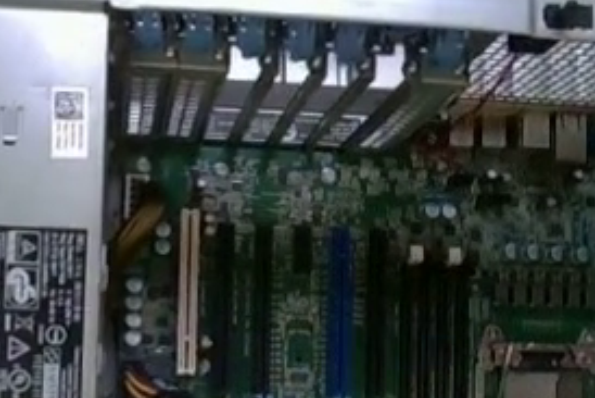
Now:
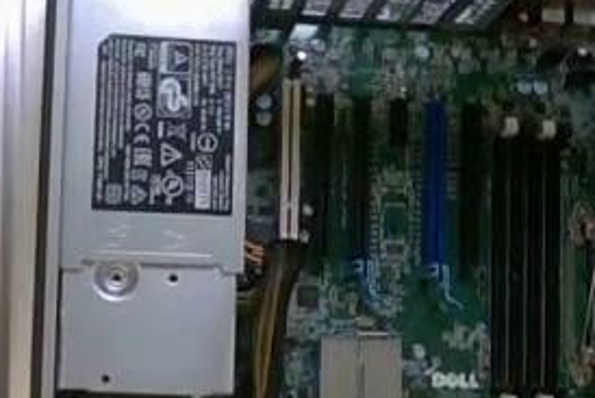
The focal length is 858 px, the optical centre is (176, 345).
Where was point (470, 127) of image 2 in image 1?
[376, 252]
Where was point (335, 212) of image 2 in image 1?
[237, 340]
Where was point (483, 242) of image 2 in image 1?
[389, 369]
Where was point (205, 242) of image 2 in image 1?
out of view
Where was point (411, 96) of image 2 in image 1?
[317, 220]
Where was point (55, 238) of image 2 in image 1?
out of view
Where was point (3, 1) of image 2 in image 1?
out of view
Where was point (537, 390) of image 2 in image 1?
out of view
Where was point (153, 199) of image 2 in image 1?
out of view
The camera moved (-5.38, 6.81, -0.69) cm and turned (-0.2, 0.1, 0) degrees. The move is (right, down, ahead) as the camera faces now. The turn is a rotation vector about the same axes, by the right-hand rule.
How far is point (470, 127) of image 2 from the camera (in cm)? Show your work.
Match in image 1: (376, 252)
Lens distortion: small
With the camera's turn undone = (376, 252) rotated by (0.2, -0.1, 0) degrees = (374, 249)
Parallax in y = 249 - 127 = 122 px
Pixels from centre = 249 - 345 = -96 px
Depth = (focal length × move down - pixels from centre × move ahead) / parallax = (858 × 6.81 - (-96) × (-0.69)) / 122 = (5842.98 - 66.24) / 122 = 5776.74 / 122 = 47.4 cm
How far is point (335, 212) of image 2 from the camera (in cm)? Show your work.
Match in image 1: (237, 340)
Lens distortion: small
With the camera's turn undone = (237, 340) rotated by (0.2, -0.1, 0) degrees = (235, 337)
Parallax in y = 337 - 212 = 125 px
Pixels from centre = 337 - 345 = -8 px
Depth = (focal length × move down - pixels from centre × move ahead) / parallax = (858 × 6.81 - (-8) × (-0.69)) / 125 = (5842.98 - 5.52) / 125 = 5837.46 / 125 = 46.7 cm
